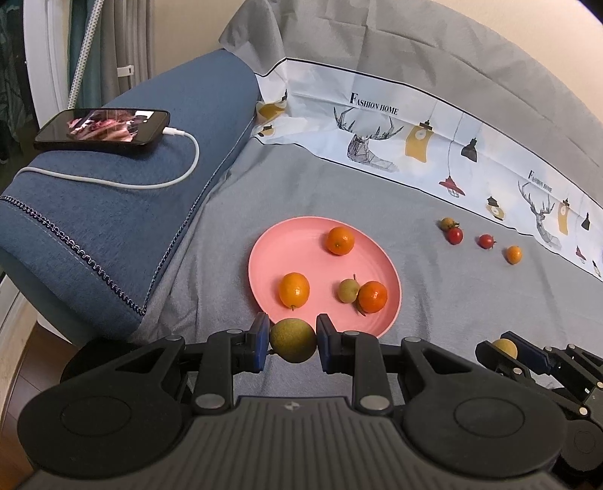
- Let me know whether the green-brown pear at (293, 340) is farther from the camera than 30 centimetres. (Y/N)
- N
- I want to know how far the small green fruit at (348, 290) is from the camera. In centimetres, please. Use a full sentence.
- In this image, the depth of the small green fruit at (348, 290) is roughly 33.2 centimetres.
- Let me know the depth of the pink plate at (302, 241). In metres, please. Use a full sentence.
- The range from the camera to the pink plate at (302, 241) is 0.387 metres.
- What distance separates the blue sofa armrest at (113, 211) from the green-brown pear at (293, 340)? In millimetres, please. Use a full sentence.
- The distance separating the blue sofa armrest at (113, 211) and the green-brown pear at (293, 340) is roughly 186 millimetres.
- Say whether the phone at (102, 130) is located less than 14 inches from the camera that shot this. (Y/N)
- Y
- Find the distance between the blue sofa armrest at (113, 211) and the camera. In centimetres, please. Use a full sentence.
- The blue sofa armrest at (113, 211) has a depth from the camera of 20.1 centimetres.
